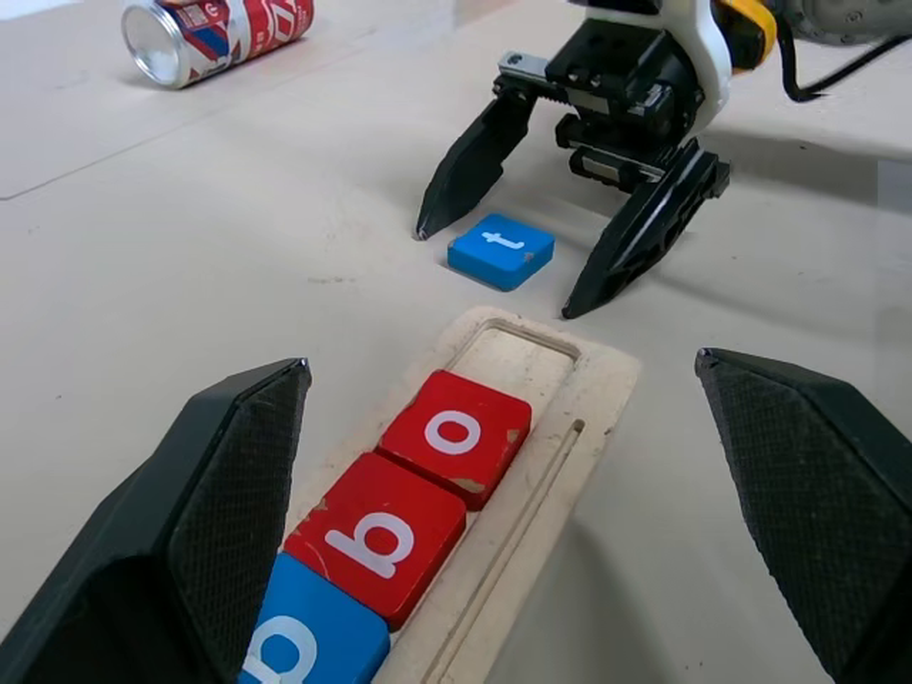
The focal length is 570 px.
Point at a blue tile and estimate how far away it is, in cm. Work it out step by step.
Pixel: (502, 250)
Edge pixels: (462, 236), (539, 267)
Size in the image = sqrt((539 - 462)^2 + (267 - 236)^2) = 83 px
True size: about 3.2 cm
Distance = focal length * true size / size in the image = 570 * 3.2 / 83 = 22.0 cm
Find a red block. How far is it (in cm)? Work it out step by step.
Pixel: (381, 533)
Edge pixels: (340, 587), (421, 477)
Size in the image = sqrt((421 - 340)^2 + (587 - 477)^2) = 137 px
True size: about 3.0 cm
Distance = focal length * true size / size in the image = 570 * 3.0 / 137 = 12.5 cm
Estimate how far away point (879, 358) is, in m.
0.18
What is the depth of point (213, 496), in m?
0.07
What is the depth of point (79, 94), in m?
0.36
